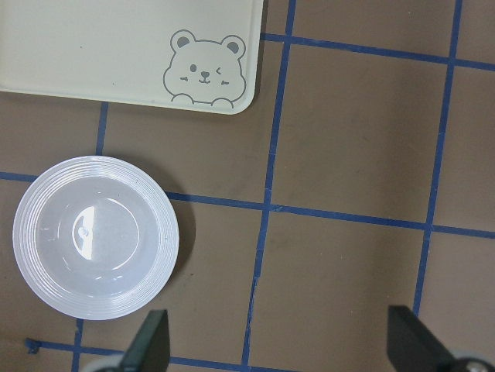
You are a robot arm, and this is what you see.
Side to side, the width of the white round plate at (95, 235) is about 21.9 cm.
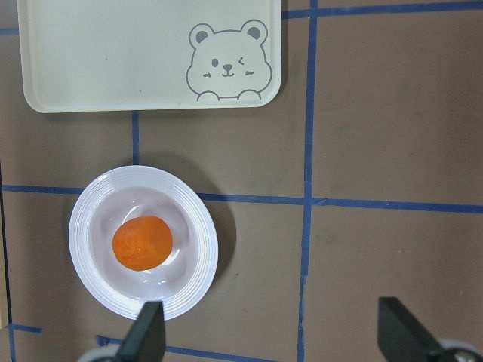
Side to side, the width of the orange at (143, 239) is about 7.5 cm.
